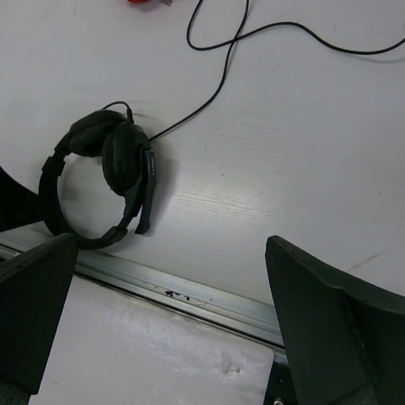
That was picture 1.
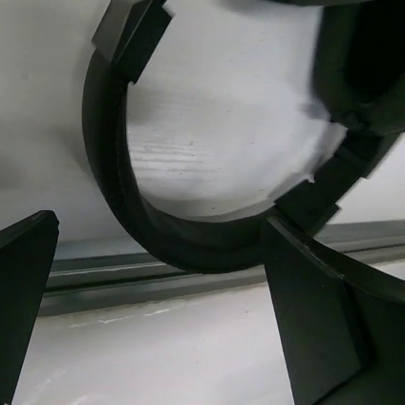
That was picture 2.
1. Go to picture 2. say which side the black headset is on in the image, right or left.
Right.
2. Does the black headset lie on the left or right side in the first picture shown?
Left.
